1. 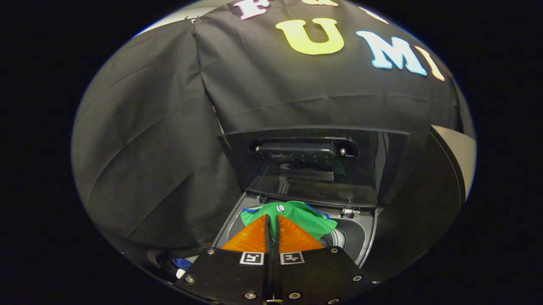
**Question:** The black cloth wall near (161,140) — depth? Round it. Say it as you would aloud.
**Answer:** Forty-seven centimetres

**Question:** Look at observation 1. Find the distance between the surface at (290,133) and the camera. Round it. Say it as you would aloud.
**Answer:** Twenty-three centimetres

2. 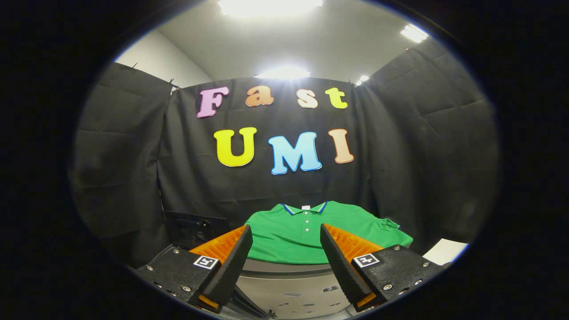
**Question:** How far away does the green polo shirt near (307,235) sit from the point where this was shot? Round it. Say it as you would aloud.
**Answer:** Twenty-nine centimetres

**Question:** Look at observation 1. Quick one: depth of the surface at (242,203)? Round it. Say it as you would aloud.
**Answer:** Thirty-seven centimetres

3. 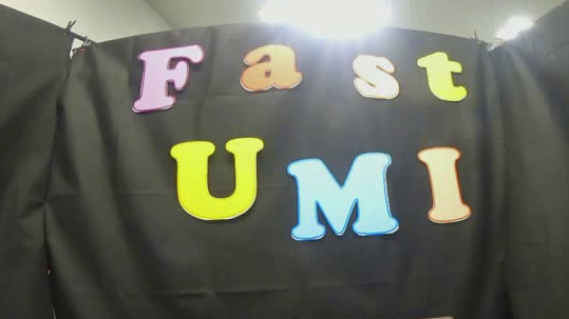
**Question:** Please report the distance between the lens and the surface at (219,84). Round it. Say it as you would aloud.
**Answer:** Eighty-three centimetres

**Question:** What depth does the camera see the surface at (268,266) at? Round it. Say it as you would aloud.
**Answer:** Seventy centimetres

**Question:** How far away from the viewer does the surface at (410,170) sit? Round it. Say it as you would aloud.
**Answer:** Seventy-seven centimetres

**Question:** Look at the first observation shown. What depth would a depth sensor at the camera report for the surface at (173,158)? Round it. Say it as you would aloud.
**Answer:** Fifty-three centimetres

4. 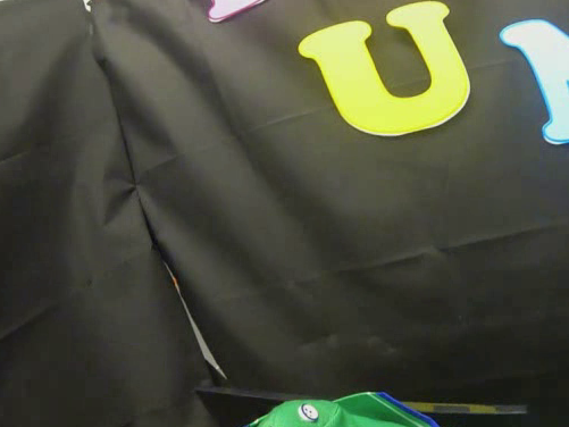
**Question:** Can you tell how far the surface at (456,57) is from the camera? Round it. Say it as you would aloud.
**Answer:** Sixty-three centimetres

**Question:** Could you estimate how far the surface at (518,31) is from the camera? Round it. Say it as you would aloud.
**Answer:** Fifty-five centimetres

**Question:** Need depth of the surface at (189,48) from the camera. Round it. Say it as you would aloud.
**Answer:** Eighty centimetres

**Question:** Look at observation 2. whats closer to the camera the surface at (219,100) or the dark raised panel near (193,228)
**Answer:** The dark raised panel near (193,228)

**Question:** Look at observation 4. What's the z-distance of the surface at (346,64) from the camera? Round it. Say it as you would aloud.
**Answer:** Seventy-two centimetres

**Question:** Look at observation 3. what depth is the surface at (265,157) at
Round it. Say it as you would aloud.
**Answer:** Seventy-eight centimetres

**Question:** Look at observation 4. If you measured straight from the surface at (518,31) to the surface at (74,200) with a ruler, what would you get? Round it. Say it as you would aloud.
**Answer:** One hundred two centimetres

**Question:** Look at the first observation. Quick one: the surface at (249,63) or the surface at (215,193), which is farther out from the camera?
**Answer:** The surface at (215,193)

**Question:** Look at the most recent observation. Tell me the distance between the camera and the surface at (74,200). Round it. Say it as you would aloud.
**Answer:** Seventy-five centimetres

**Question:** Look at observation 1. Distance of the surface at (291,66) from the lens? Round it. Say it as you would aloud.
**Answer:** Fifty-three centimetres

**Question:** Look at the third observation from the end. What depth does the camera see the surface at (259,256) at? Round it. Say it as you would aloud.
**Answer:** Twenty-two centimetres

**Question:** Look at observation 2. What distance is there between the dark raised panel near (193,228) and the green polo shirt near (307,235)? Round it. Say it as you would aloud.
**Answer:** Forty-four centimetres

